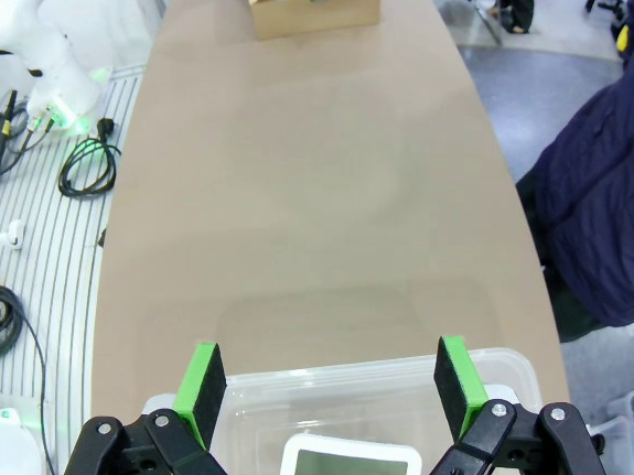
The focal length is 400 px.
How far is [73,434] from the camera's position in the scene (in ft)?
1.732

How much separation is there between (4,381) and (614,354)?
1.896 metres

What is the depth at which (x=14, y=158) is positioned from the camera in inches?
31.56

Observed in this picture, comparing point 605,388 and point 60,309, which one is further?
point 605,388

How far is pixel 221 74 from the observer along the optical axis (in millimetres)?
665

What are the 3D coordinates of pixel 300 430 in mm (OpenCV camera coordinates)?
(-19, 217, 418)

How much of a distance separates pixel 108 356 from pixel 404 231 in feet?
1.366

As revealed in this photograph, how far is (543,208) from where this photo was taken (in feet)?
2.009

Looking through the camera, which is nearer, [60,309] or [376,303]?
[376,303]

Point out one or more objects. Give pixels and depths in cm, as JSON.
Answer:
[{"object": "bare clock", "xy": [345, 466], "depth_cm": 34.8}]

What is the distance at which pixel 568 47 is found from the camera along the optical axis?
204.3 cm

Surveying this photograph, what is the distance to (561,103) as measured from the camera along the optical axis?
1.818m

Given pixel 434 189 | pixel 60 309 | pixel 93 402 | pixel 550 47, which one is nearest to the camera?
pixel 93 402

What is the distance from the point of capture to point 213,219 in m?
0.533

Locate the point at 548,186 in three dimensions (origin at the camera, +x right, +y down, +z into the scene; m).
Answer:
(0.385, -0.085, 0.590)

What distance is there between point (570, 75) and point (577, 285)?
2016 mm

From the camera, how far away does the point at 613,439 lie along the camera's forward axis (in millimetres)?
1034

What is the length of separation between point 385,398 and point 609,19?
3481 mm
